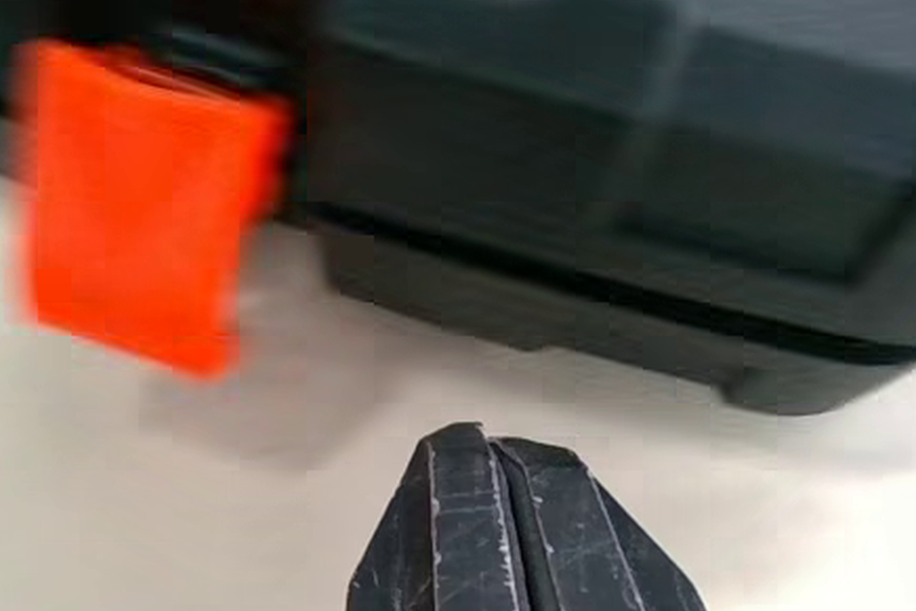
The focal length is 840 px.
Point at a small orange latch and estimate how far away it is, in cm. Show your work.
Pixel: (150, 164)
Edges: (93, 340), (166, 72)
Size in the image = √((166 − 93)² + (340 − 72)²) = 278 px
Real size ≈ 3.6 cm
Depth = focal length × real size / size in the image = 840 × 3.6 / 278 = 10.9 cm
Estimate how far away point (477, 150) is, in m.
0.103
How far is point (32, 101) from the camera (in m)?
0.102
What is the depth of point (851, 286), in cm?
11.0
